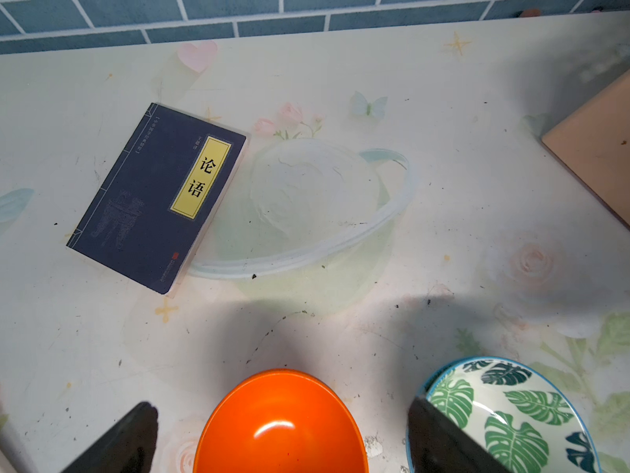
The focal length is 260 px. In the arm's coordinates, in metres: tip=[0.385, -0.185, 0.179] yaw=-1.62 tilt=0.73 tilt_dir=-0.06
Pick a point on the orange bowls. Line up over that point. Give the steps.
Orange bowls: pixel (279, 425)
Where the gripper would land: (281, 353)
Offset right in the image ≈ -0.001 m
Offset up in the image ≈ -0.053 m
Image right, in the arm's axes = (cos(yaw), sin(yaw)) = (cos(-1.62), sin(-1.62)) = (-0.049, -0.999)
Image up, in the arm's axes = (-sin(yaw), cos(yaw)) = (0.999, -0.049)
Move = offset right · image right + offset up · image up = -0.001 · (-0.049, -0.999) + (-0.053) · (0.999, -0.049) = (-0.053, 0.004) m
Goal = tip + move = (0.385, -0.185) + (-0.053, 0.004) = (0.332, -0.181) m
Distance to move = √((-0.053)² + 0.004²) = 0.053 m
Lined up to begin with (within 0.02 m)? 0.053 ≥ 0.02, so no
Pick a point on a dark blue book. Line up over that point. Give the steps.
Dark blue book: pixel (157, 196)
Where the gripper would land: (281, 353)
Offset right in the image ≈ -0.133 m
Offset up in the image ≈ 0.153 m
Image right, in the arm's axes = (cos(yaw), sin(yaw)) = (cos(-1.62), sin(-1.62)) = (-0.049, -0.999)
Image up, in the arm's axes = (-sin(yaw), cos(yaw)) = (0.999, -0.049)
Move = offset right · image right + offset up · image up = -0.133 · (-0.049, -0.999) + 0.153 · (0.999, -0.049) = (0.159, 0.125) m
Goal = tip + move = (0.385, -0.185) + (0.159, 0.125) = (0.544, -0.060) m
Distance to move = √(0.159² + 0.125²) = 0.202 m
Lined up to begin with (within 0.02 m)? 0.202 ≥ 0.02, so no
